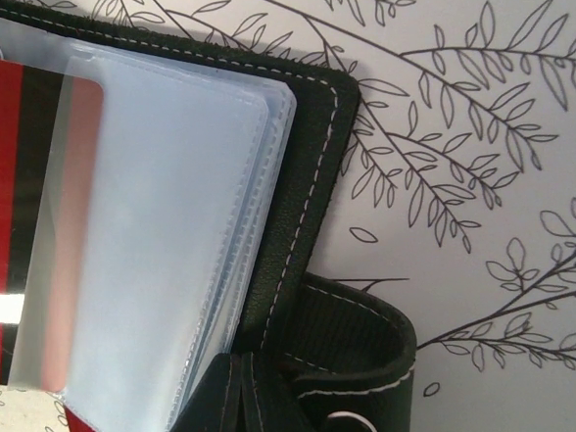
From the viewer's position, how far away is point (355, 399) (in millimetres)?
77

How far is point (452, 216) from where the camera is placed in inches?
3.21

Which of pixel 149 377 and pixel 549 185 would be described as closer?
pixel 549 185

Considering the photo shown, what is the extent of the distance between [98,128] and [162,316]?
0.05 metres

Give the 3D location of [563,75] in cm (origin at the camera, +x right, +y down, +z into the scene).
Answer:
(4.4, -2.3, 7.4)

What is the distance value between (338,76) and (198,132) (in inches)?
1.18

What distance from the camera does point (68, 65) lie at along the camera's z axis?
0.10 meters

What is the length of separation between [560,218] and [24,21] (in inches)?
5.06

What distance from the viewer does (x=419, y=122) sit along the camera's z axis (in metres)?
0.08

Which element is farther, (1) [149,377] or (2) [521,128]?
(1) [149,377]

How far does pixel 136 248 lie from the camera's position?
0.307 ft

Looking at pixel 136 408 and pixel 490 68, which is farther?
pixel 136 408

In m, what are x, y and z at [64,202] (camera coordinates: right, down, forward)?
(-0.055, -0.003, 0.097)

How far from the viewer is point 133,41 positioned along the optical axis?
0.313ft

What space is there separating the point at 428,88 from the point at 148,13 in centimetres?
6.5

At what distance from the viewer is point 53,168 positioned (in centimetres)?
9.5

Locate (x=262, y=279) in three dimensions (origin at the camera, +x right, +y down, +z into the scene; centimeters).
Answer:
(-0.6, 1.4, 8.9)

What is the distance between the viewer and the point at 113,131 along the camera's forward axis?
9.2cm

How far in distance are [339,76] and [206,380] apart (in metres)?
0.06

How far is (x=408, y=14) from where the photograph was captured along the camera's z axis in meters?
0.08
